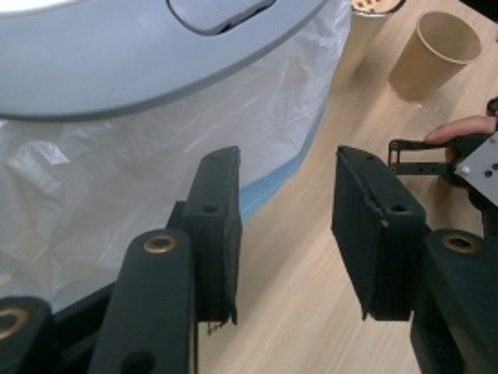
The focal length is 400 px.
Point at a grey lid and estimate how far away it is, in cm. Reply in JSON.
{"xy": [95, 57], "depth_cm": 11.0}
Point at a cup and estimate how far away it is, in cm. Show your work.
Position in the image: (420, 64)
Opposite edges: (411, 37), (452, 78)
Size in the image = √((452 − 411)² + (78 − 37)²) = 58 px
True size ≈ 6.2 cm
Depth = focal length × true size / size in the image = 400 × 6.2 / 58 = 42.8 cm
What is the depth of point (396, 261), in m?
0.078
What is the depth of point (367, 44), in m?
0.385
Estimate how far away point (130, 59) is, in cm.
11.3
